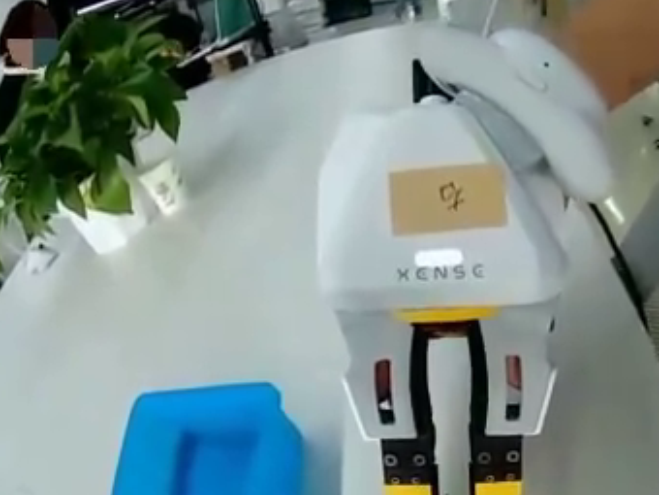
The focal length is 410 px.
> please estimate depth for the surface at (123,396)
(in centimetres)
34.4 cm
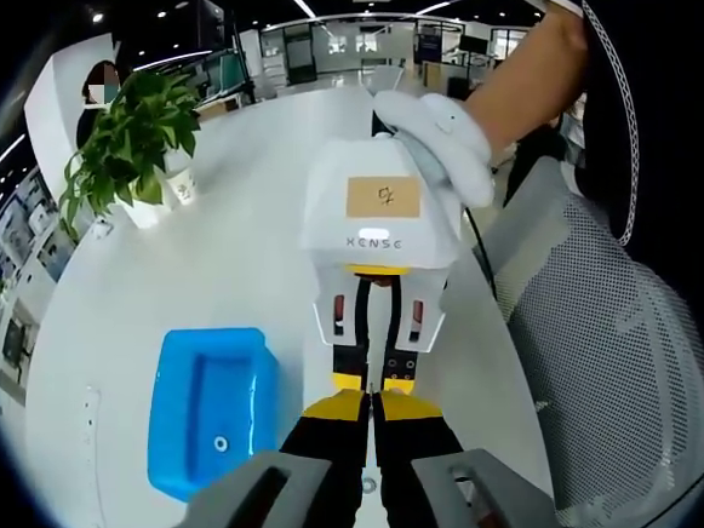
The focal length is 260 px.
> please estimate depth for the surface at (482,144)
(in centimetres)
8.0 cm
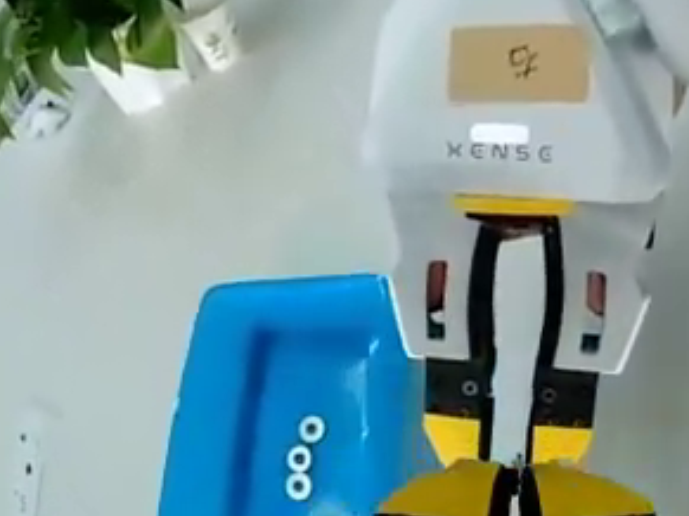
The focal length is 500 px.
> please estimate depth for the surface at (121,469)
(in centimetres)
31.7 cm
